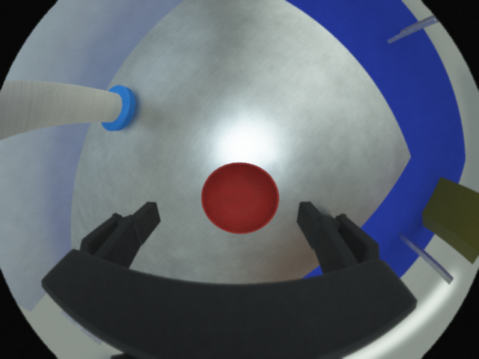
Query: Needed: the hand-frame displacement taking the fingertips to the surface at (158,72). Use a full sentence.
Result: For the tool tip to get to the surface at (158,72), move it 13.3 cm left, 17.6 cm up and 15.4 cm forward.
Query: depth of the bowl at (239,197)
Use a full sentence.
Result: The depth of the bowl is 26.0 cm.
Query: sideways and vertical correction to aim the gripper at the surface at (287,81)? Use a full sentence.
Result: Aiming the tool tip at the surface at (287,81) without moving forward requires 8.7 cm right and 14.4 cm up.
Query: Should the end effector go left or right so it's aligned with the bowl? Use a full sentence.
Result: Horizontally, the bowl is offset from the gripper to the right.
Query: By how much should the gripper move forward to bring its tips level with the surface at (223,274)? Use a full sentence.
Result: The axial distance from the jaws to the surface at (223,274) is 13.9 cm.
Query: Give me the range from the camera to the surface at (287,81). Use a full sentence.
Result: The distance from the camera to the surface at (287,81) is 21.1 cm.
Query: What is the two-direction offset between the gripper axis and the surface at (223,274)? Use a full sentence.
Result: For the TCP to aim directly at the surface at (223,274), the required in-plane correction is 2.7 cm left and 24.4 cm down.
